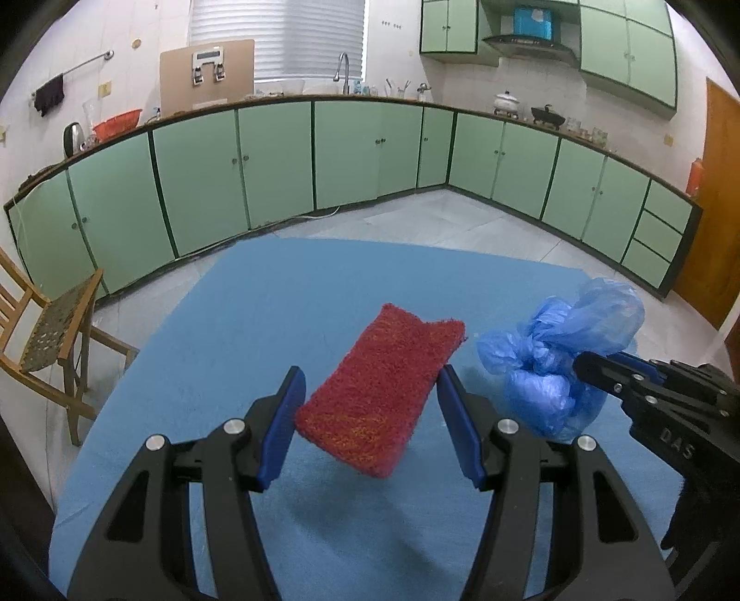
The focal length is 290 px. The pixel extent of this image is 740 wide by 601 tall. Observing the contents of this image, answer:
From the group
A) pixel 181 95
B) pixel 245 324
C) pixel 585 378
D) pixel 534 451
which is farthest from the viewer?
pixel 181 95

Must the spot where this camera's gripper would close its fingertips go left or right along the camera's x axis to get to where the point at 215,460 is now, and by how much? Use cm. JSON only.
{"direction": "left", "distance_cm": 4.0}

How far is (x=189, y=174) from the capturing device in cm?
106.9

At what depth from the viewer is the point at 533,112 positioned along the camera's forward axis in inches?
65.74

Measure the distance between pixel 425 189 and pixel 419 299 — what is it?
2298 mm

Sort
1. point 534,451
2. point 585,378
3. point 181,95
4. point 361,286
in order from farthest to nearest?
1. point 181,95
2. point 361,286
3. point 585,378
4. point 534,451

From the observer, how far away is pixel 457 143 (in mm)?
2170

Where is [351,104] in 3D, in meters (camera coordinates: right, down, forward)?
(-0.128, -1.207, 1.421)

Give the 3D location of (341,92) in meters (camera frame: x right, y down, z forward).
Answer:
(-0.235, -1.578, 1.696)

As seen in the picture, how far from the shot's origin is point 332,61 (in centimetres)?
160.4

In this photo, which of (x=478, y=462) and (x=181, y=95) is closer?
(x=478, y=462)

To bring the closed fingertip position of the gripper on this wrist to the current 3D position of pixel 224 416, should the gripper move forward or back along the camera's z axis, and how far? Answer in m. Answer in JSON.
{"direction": "forward", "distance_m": 0.054}

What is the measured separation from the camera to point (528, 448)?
6.2 centimetres

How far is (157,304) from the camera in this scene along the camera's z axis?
3.468 feet

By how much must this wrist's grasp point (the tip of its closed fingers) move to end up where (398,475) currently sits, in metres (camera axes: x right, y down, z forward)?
(0.017, 0.078, 0.030)

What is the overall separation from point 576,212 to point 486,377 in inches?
83.85

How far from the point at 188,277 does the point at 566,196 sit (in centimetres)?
250.8

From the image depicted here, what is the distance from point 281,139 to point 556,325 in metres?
1.56

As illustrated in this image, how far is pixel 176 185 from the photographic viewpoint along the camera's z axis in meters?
1.04

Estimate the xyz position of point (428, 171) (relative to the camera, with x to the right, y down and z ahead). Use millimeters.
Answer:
(478, -1123, 2208)

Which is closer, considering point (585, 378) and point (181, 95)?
point (585, 378)

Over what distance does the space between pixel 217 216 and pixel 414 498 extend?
5.060ft

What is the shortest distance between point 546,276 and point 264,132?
57.39 inches

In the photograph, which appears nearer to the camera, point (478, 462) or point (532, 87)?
point (478, 462)

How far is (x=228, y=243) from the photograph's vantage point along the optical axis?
1.45 m

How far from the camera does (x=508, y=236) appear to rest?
5.639ft

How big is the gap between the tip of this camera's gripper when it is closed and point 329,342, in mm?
128
